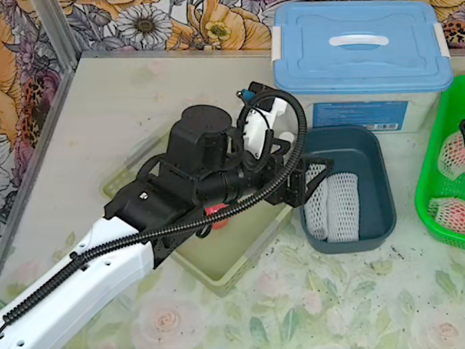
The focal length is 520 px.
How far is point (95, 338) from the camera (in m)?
0.84
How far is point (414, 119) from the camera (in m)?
1.05
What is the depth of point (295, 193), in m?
0.65
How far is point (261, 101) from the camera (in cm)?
63.2
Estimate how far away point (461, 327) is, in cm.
85.0
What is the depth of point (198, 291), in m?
0.88
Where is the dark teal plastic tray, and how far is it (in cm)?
(357, 151), 104.6 cm
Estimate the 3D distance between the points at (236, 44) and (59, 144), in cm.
45.0
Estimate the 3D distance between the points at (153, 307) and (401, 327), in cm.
40.6
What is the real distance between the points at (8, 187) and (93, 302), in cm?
65.6
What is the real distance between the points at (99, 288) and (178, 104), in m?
0.69
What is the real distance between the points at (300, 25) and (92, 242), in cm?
63.4
